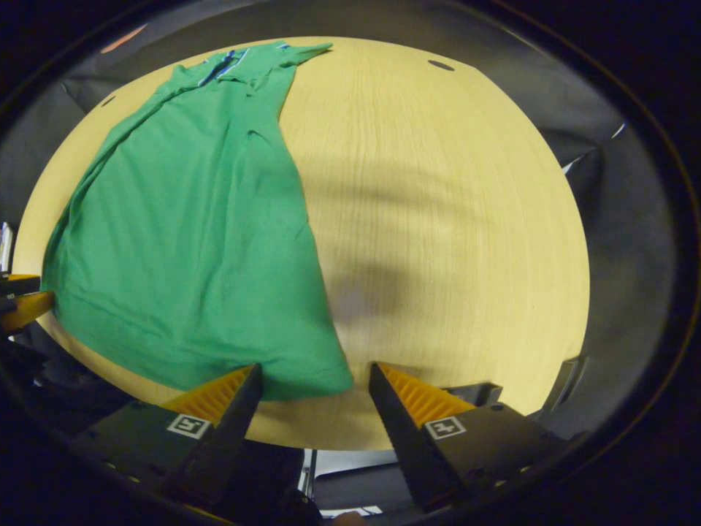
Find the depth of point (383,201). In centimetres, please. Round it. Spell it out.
fifteen centimetres

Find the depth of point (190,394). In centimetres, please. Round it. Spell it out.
seven centimetres

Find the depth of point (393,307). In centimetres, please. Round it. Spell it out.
fourteen centimetres

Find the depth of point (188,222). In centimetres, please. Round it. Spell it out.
thirteen centimetres

